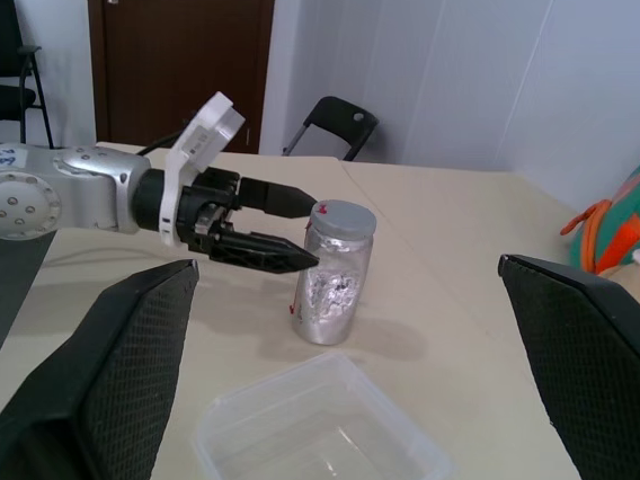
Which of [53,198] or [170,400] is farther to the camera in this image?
[53,198]

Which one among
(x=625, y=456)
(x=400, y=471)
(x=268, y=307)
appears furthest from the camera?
(x=268, y=307)

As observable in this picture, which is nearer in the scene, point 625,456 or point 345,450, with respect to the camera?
point 625,456

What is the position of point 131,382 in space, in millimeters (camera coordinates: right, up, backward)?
(-28, -21, -66)

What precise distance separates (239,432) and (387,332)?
6.06 inches

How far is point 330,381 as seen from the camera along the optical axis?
31.8 centimetres

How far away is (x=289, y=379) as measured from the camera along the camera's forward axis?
30.6 centimetres

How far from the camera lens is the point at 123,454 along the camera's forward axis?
6.4 centimetres

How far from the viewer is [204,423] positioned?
0.883 ft

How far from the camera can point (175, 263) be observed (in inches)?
3.80

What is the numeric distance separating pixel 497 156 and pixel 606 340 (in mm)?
943

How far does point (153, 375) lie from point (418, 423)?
0.263m

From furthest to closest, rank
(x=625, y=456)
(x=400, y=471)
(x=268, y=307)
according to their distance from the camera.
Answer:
(x=268, y=307) > (x=400, y=471) > (x=625, y=456)

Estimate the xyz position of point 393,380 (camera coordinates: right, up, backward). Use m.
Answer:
(0.054, -0.104, -0.331)

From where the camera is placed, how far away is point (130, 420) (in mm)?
66

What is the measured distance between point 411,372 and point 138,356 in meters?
0.302

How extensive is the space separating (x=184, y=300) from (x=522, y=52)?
0.956 meters

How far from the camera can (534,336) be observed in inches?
3.50

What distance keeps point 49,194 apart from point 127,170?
5.1cm

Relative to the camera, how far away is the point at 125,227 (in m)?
0.324

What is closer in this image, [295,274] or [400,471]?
[400,471]

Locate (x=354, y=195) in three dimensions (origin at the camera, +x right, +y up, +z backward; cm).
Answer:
(4.8, 6.3, -63.0)

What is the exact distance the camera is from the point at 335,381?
0.318m
